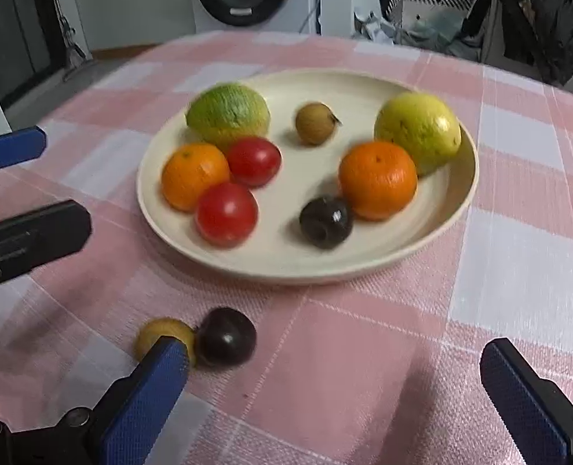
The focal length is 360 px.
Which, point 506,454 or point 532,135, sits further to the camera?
point 532,135

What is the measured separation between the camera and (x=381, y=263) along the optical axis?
134mm

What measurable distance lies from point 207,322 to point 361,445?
7.5 centimetres

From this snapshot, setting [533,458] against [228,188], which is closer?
[533,458]

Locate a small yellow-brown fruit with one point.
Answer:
(159, 333)

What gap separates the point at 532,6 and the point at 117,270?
1021 millimetres

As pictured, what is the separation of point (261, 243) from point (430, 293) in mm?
85

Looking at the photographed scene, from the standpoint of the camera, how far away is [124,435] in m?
0.07

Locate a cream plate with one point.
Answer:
[457, 191]

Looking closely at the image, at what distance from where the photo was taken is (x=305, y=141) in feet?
0.74

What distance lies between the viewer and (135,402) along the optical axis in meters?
0.08

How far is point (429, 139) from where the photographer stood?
0.549 ft

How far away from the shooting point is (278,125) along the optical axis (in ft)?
0.81

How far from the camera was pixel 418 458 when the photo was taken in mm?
103

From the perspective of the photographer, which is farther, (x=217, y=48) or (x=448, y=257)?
(x=217, y=48)

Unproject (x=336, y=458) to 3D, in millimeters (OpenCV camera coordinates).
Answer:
(16, 81, 108)

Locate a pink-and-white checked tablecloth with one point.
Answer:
(521, 261)

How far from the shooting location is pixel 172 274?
0.17 m

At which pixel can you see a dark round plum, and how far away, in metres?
(227,337), 0.129 metres

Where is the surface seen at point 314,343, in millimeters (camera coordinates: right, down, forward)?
(11, 46, 142)

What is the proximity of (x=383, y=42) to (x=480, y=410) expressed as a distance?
5.000 feet
